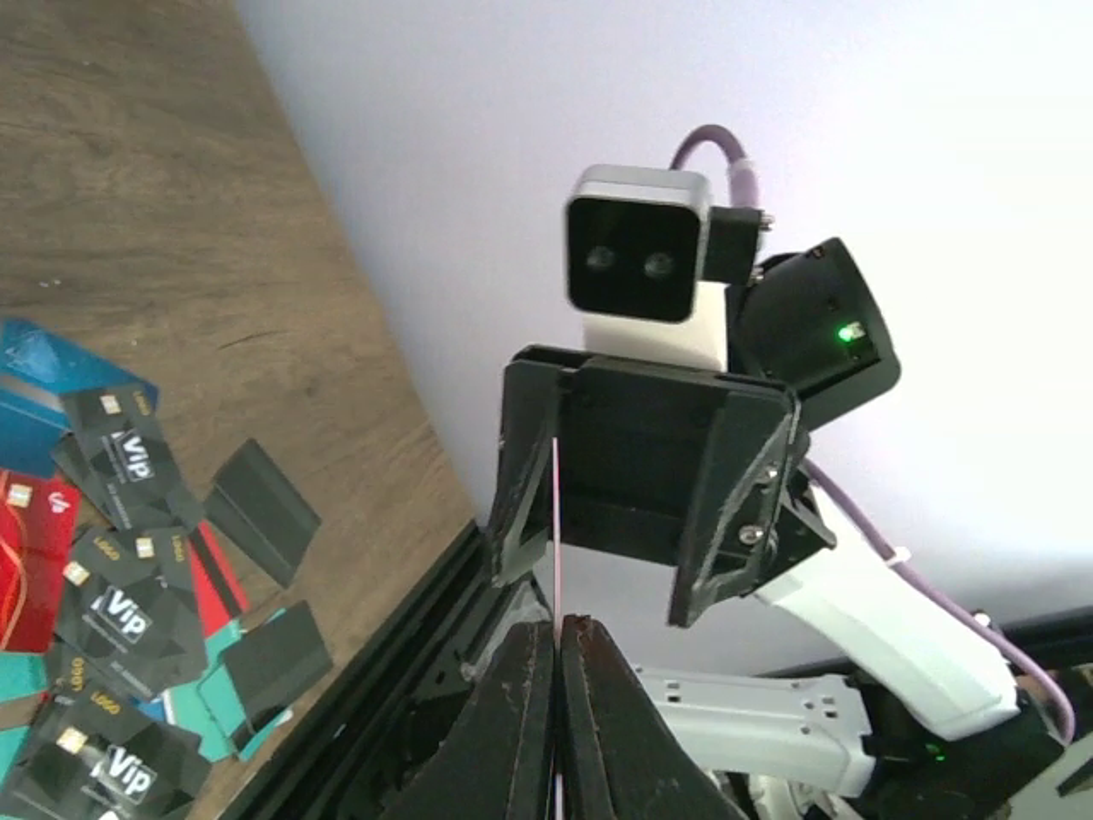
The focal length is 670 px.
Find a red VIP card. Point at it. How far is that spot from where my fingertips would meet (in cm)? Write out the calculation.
Where the fingertips would meet: pixel (557, 659), depth ≈ 9.5 cm
Red VIP card: pixel (40, 508), depth ≈ 33.6 cm
Forward = object depth - fingertip depth = 33.6 - 9.5 = 24.1 cm
Right of the fingertips ≈ -26.2 cm
Down from the fingertips ≈ 1.2 cm
Distance = sqrt(forward^2 + right^2 + down^2) = sqrt(24.1^2 + (-26.2)^2 + 1.2^2) = 35.6 cm
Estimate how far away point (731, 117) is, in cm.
62.5
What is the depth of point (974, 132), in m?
0.573
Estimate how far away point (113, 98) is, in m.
0.480
